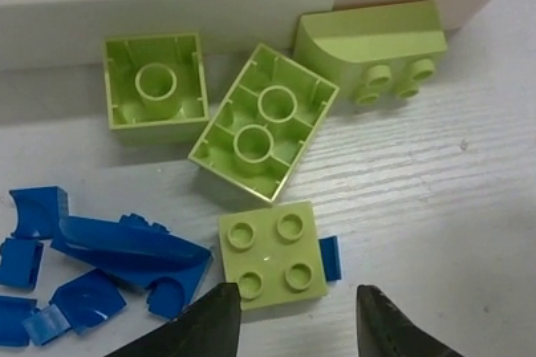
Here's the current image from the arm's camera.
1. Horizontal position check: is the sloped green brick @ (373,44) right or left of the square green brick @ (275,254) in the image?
Right.
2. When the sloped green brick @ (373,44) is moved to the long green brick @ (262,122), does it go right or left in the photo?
Left.
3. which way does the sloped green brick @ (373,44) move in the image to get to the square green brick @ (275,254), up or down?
Down.
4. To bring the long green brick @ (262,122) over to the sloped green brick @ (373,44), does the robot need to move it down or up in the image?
Up.
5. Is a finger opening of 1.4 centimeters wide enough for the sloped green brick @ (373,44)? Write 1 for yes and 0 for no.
0
